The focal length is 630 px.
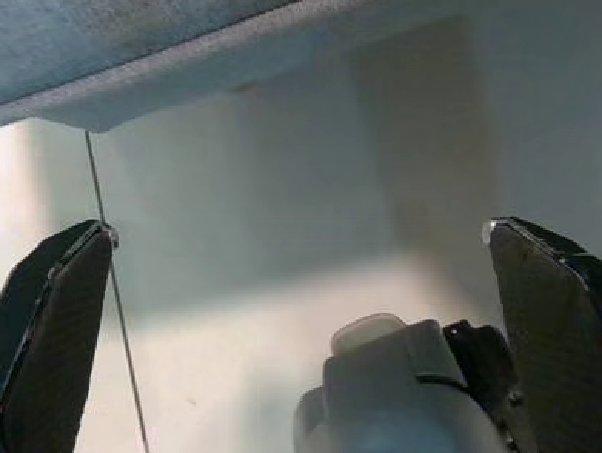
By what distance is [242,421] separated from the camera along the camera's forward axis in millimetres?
495

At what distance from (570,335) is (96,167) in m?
0.47

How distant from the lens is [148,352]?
509mm

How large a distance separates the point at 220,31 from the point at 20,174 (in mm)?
414

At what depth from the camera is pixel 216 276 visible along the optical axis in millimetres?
493

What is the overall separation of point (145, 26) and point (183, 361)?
1.223ft

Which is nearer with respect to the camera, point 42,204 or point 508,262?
point 508,262

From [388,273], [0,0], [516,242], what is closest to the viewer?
[516,242]

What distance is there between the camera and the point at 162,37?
6.89 inches

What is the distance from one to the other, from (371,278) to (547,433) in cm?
37.1

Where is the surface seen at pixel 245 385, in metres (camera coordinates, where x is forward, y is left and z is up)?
(0.493, 0.043, -0.121)

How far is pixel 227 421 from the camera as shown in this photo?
497 mm

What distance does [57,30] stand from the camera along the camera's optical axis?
0.17 meters

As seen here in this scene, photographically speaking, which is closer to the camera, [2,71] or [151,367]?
[2,71]

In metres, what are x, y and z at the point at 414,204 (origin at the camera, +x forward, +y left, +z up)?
(0.461, -0.082, 0.017)

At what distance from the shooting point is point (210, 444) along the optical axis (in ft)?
1.64

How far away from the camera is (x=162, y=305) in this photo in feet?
1.66

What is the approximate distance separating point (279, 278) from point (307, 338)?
0.05 metres

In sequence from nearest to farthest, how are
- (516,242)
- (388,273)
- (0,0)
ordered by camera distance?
(516,242) → (0,0) → (388,273)

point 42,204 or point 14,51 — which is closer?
point 14,51

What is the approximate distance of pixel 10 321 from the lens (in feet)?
0.26

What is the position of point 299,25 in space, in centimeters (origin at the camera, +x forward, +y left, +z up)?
(17.9, 0.0, 5.8)

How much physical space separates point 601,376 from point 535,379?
0.02 metres
